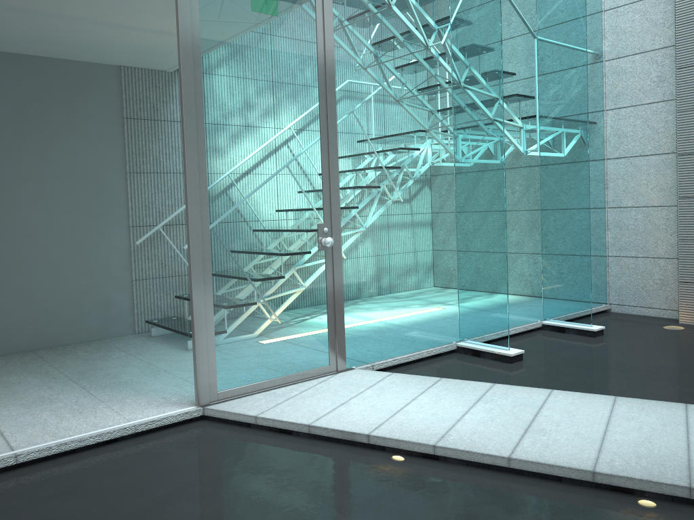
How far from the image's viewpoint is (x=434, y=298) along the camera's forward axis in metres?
3.71

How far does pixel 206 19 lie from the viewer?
8.97ft

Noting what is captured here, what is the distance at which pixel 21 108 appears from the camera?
4034 millimetres

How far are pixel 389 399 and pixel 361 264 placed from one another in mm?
852

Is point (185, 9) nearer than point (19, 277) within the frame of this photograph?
Yes

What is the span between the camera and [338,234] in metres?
3.22

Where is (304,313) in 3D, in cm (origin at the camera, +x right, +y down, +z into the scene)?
(-22, 38, 310)

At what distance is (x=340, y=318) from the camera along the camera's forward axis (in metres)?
3.24

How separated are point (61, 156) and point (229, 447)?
9.02ft

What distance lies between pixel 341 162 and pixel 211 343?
1170 millimetres

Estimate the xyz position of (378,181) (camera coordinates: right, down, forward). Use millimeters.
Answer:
(179, -330, 3405)

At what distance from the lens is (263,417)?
101 inches

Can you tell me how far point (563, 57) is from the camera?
420cm

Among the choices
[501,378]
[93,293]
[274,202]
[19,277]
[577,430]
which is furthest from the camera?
[93,293]

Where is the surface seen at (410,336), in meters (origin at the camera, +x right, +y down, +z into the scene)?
(0.38, 0.58, 3.58)

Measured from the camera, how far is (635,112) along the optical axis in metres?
4.78

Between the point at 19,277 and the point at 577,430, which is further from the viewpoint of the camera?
the point at 19,277

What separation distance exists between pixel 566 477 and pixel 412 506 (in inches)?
20.8

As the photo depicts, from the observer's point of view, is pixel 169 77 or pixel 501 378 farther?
pixel 169 77

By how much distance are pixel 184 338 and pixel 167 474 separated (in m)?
2.20

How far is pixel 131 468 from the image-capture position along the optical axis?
7.31ft

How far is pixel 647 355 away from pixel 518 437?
1757 millimetres

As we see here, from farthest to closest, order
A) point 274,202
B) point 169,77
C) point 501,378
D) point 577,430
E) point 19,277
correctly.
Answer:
point 169,77, point 19,277, point 501,378, point 274,202, point 577,430
